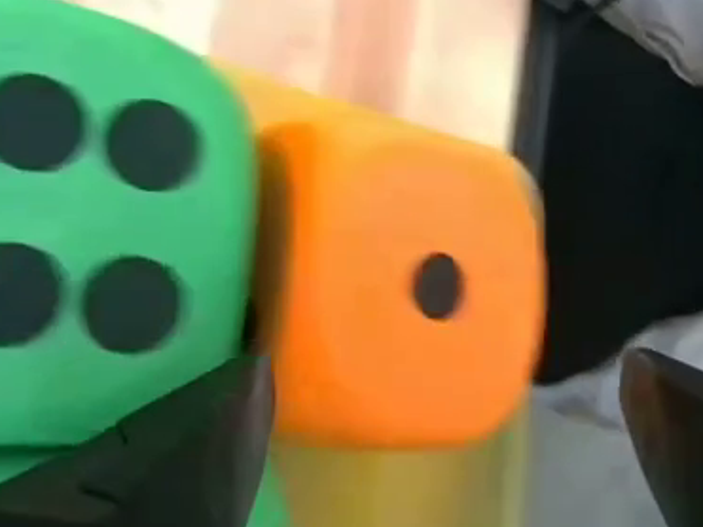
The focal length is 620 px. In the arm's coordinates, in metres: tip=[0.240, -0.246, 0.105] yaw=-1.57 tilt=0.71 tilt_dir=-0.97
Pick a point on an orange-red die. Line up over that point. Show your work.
Orange-red die: pixel (400, 296)
Spot straight below the gripper: (358, 353)
Error right in the image ≈ 0.012 m
Error up in the image ≈ 0.013 m
Image right, in the arm's axes = (cos(yaw), sin(yaw)) = (cos(-1.57), sin(-1.57)) = (0.001, -1.000)
Image up, in the arm's axes = (-sin(yaw), cos(yaw)) = (1.000, 0.001)
Move = error right × image right + error up × image up = 0.012 × (0.001, -1.000) + 0.013 × (1.000, 0.001) = (0.013, -0.012) m
Target = tip + move = (0.240, -0.246) + (0.013, -0.012) = (0.253, -0.258) m
Length of the move = √(0.013² + (-0.012)²) = 0.018 m
Lined up to begin with (within 0.02 m)? 0.018 < 0.02, so yes
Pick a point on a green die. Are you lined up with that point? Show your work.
Green die: pixel (4, 228)
Spot straight below the gripper: (358, 353)
Error right in the image ≈ -0.067 m
Error up in the image ≈ 0.025 m
Image right, in the arm's axes = (cos(yaw), sin(yaw)) = (cos(-1.57), sin(-1.57)) = (0.001, -1.000)
Image up, in the arm's axes = (-sin(yaw), cos(yaw)) = (1.000, 0.001)
Move = error right × image right + error up × image up = -0.067 × (0.001, -1.000) + 0.025 × (1.000, 0.001) = (0.025, 0.067) m
Target = tip + move = (0.240, -0.246) + (0.025, 0.067) = (0.265, -0.179) m
Length of the move = √(0.025² + 0.067²) = 0.072 m
Lined up (within 0.02 m)? 0.072 ≥ 0.02, so no
